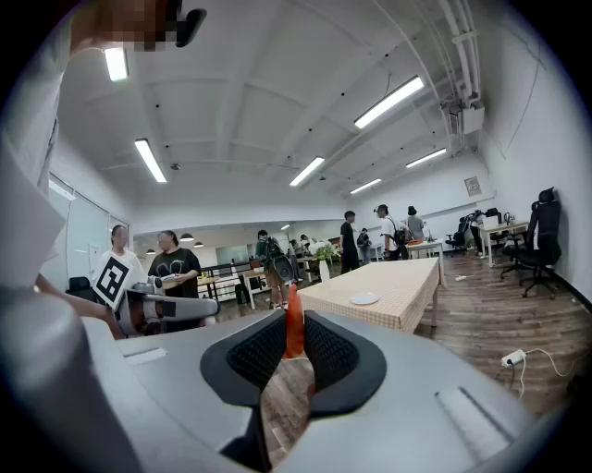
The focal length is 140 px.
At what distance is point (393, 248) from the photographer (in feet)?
7.916

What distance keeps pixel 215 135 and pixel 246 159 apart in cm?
111.7

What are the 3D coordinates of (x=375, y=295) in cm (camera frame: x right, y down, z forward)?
(43.6, 31.2, 68.6)

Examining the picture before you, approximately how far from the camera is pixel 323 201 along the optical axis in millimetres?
5515

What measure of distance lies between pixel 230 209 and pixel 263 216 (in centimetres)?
97.6

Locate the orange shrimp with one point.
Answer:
(293, 323)

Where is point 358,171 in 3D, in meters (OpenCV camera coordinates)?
(2.226, -2.429, 4.493)

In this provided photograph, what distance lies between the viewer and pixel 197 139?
2277 millimetres

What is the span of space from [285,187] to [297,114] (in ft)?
8.584

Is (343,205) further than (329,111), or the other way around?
(343,205)

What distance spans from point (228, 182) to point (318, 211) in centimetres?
331.6

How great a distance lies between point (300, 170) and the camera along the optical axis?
123.06 inches

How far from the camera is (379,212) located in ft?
8.059

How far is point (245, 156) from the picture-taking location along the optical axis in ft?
10.808

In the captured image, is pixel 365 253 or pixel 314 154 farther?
pixel 365 253

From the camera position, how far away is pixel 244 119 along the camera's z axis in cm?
219.9

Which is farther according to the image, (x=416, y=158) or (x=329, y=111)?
(x=416, y=158)

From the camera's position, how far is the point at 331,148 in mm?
3343
